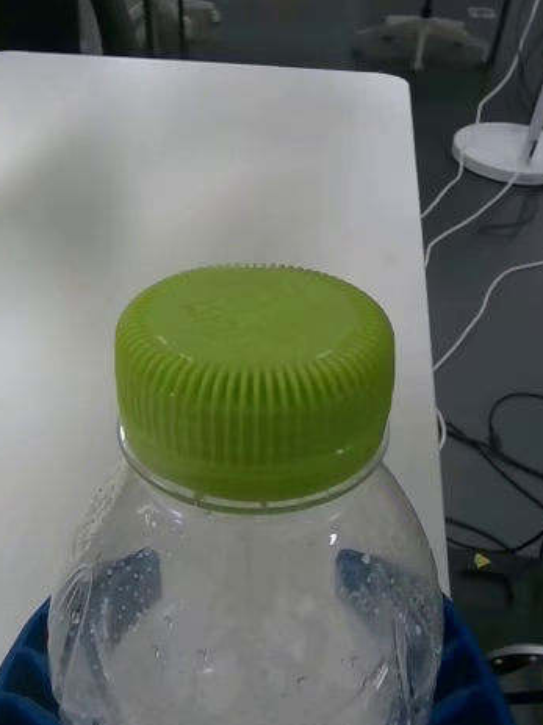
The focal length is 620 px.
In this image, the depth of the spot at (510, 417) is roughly 1377 mm.
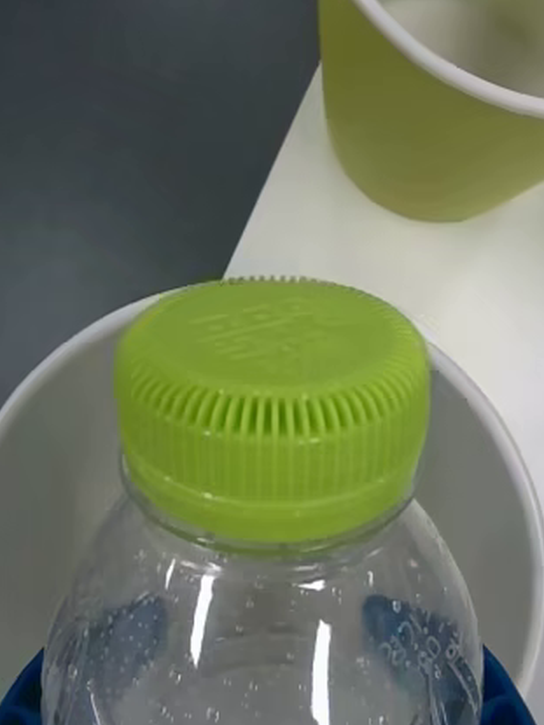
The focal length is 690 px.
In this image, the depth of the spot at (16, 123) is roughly 489 mm.
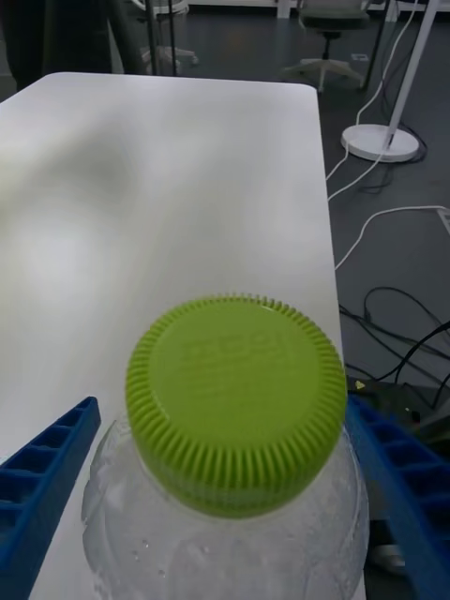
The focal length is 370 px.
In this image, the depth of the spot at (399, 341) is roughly 1223 mm.
